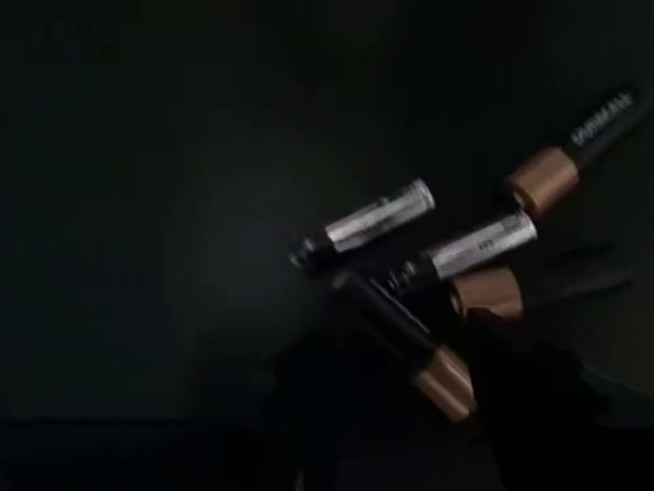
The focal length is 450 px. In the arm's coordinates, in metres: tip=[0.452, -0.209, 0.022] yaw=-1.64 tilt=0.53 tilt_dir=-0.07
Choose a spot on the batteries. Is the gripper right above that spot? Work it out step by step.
Batteries: at (489, 292)
Where the gripper would land: (401, 323)
Gap right in the picture ≈ 0.023 m
Gap up in the picture ≈ 0.009 m
Picture right, in the arm's axes = (cos(yaw), sin(yaw)) = (cos(-1.64), sin(-1.64)) = (-0.069, -0.998)
Picture up, in the arm's axes = (-sin(yaw), cos(yaw)) = (0.998, -0.069)
Move = gap right * picture right + gap up * picture up = 0.023 * (-0.069, -0.998) + 0.009 * (0.998, -0.069) = (0.007, -0.024) m
Target = tip + move = (0.452, -0.209) + (0.007, -0.024) = (0.459, -0.233) m
Length of the move = sqrt(0.007^2 + (-0.024)^2) = 0.025 m
Lined up (within 0.02 m)? 0.025 >= 0.02, so no
